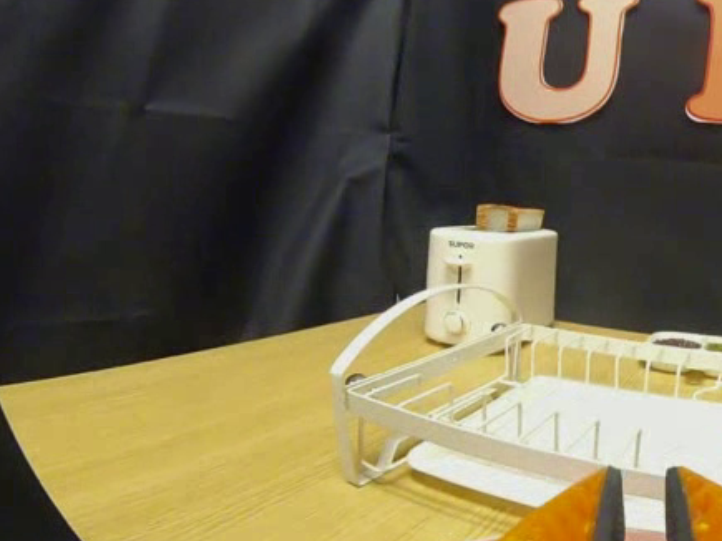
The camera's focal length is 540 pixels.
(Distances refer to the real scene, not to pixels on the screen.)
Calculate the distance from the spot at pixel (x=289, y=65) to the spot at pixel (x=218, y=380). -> Roughly 27.7 inches
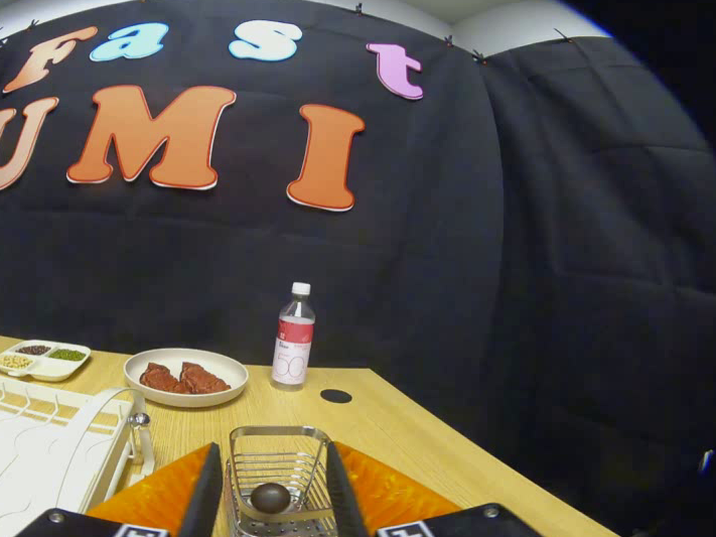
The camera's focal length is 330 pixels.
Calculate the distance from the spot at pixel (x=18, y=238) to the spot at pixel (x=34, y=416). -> Roughly 20.4 inches
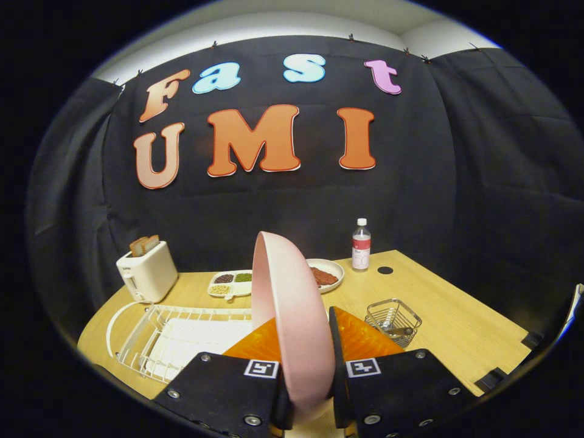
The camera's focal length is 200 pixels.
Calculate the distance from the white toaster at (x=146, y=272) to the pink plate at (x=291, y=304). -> Roughly 21.4 inches
